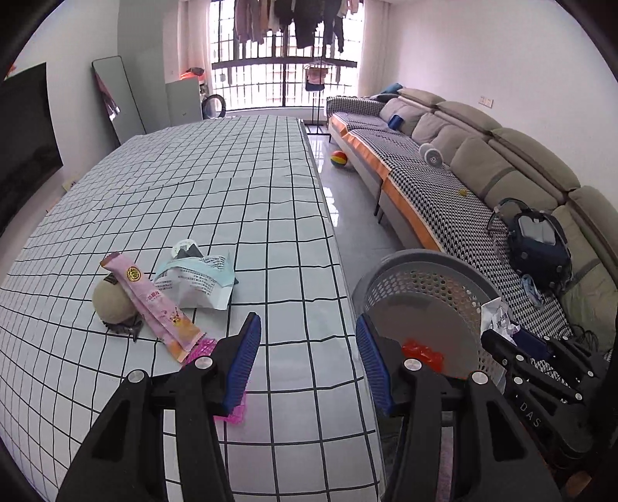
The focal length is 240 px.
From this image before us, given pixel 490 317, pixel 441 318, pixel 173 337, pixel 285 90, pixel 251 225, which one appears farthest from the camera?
pixel 285 90

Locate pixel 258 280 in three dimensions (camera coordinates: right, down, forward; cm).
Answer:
(-5.7, 2.5, 26.0)

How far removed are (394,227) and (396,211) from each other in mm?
117

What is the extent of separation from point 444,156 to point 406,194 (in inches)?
28.86

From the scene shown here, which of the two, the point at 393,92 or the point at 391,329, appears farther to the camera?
the point at 393,92

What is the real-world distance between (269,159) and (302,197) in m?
0.185

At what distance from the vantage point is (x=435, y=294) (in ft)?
1.268

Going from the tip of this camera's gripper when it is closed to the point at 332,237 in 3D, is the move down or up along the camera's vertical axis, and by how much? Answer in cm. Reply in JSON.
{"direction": "up", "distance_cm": 6.2}

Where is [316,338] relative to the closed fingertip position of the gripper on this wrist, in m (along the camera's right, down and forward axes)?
(0.007, 0.040, 0.083)

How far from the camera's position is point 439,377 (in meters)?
0.065

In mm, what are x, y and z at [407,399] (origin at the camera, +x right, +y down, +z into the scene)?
(31, 45, 61)

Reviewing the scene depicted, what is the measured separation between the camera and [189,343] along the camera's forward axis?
19.2 centimetres

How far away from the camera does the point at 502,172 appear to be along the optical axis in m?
0.984

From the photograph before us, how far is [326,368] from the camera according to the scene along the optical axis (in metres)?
0.191

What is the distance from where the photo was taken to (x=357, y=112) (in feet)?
7.722

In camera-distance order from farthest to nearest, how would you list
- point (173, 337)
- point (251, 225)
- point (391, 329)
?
point (391, 329) → point (251, 225) → point (173, 337)

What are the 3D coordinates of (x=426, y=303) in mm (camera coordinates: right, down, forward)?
(221, 85, 404)

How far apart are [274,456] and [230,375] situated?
0.132 metres

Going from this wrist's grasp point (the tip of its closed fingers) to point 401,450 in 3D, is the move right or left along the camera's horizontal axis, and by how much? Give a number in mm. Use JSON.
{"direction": "right", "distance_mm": 24}

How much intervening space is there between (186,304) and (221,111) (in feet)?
11.732

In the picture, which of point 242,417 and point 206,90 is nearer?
point 242,417

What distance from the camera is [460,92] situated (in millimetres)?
1513

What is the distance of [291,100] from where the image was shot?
3255 mm

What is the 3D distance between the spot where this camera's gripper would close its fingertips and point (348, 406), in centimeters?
9.6

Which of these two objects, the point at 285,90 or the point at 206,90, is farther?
the point at 285,90

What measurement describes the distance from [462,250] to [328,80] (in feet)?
12.154

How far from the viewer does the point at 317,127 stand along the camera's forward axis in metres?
3.248
